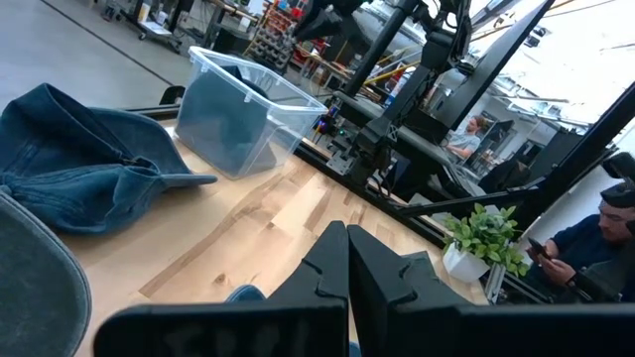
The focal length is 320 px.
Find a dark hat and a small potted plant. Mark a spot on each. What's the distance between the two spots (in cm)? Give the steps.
Dark hat: pixel (91, 162), depth ≈ 37.4 cm
Small potted plant: pixel (481, 241), depth ≈ 58.1 cm
Gap across the image ≈ 57.7 cm
Depth gap = 58.1 - 37.4 = 20.7 cm
Total distance = √(gap across the image² + depth gap²) = √(57.7² + 20.7²) = 61.3 cm
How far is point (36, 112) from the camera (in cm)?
32.6
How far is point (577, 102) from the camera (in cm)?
337.2
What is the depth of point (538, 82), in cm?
351.5
